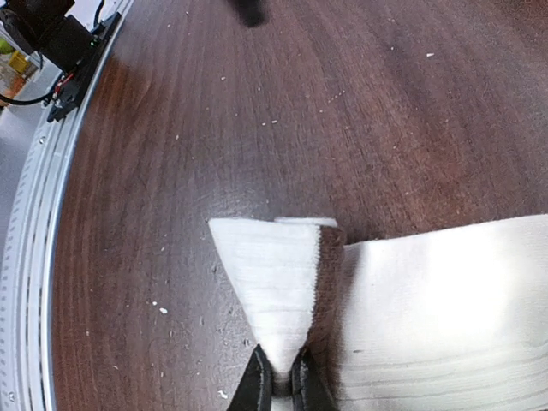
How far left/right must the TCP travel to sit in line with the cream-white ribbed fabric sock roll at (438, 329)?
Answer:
Something like 55 millimeters to the right.
